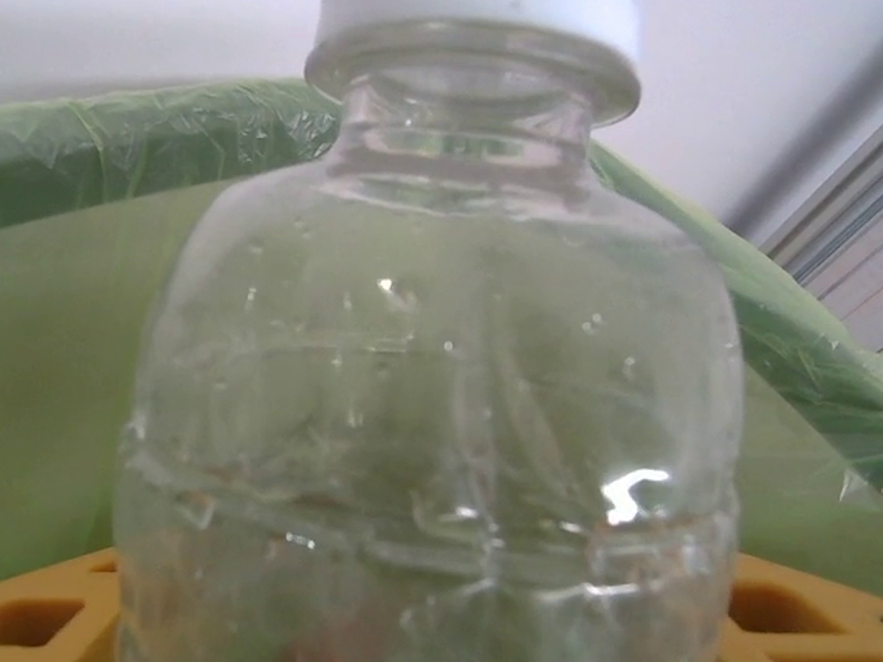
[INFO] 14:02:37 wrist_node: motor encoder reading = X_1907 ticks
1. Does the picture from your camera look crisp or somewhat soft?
Somewhat soft and hazy
2. By how much, and which way, is the green bag located at (31, 337) off to the side of the gripper in cm?
9.7 centimeters left.
3. What distance along the pointing axis separates the jaws from the green bag located at (31, 337) in cm?
7.7 centimeters.
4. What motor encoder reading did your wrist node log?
The logged motor encoder reading was X_1907 ticks.
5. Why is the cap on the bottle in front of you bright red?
The cap on the bottle is actually white, not red.
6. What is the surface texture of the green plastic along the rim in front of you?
Wrinkled and shiny
